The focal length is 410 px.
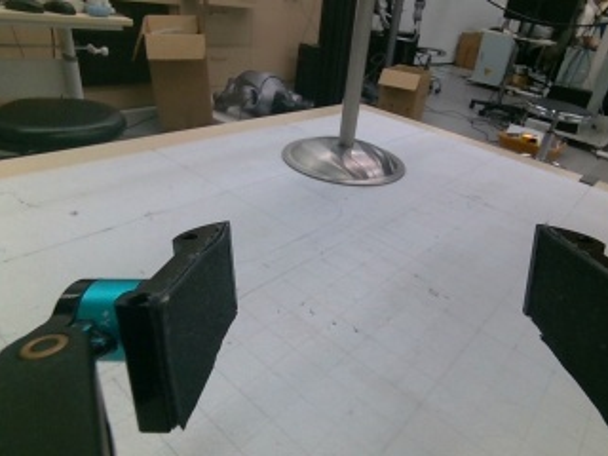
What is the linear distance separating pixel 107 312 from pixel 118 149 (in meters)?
0.429

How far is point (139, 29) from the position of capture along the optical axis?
2.269 meters

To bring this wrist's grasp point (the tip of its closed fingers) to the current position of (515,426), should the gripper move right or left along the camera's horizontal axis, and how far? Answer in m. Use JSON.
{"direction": "right", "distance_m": 0.088}

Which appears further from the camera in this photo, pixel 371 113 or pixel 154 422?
pixel 371 113

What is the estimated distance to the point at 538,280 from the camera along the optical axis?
94 mm

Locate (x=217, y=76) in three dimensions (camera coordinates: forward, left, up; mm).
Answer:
(2781, 563, 999)

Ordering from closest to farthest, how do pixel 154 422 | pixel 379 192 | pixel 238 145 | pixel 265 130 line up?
pixel 154 422, pixel 379 192, pixel 238 145, pixel 265 130

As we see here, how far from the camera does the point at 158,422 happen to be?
0.233ft

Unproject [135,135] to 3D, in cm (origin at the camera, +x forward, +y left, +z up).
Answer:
(224.3, 87.4, 48.4)

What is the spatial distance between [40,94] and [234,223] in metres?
1.820

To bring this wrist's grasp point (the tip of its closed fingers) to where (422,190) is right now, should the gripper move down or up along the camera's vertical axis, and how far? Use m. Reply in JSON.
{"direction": "up", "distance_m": 0.048}

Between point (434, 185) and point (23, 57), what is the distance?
201.6 centimetres

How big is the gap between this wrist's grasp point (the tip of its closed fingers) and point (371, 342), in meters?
0.146

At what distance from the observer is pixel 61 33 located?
1705mm

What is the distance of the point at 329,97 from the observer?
2.359 m

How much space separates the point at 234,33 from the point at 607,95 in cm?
299.6

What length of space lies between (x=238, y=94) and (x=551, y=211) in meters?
2.376

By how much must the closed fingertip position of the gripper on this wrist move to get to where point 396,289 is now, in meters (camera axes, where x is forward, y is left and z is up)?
(0.177, -0.046, -0.037)

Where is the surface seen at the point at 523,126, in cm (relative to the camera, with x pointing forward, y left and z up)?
(296.5, -165.6, 76.7)

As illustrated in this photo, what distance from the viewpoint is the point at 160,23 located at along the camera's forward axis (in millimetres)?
2214

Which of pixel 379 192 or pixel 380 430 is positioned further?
pixel 379 192

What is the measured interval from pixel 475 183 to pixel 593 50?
139.26 inches

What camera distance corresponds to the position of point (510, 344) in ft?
0.816

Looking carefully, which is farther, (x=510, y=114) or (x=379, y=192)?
(x=510, y=114)

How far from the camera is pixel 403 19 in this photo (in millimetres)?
3510

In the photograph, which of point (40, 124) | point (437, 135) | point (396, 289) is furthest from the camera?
point (40, 124)

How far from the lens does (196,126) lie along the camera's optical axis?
2.327 m
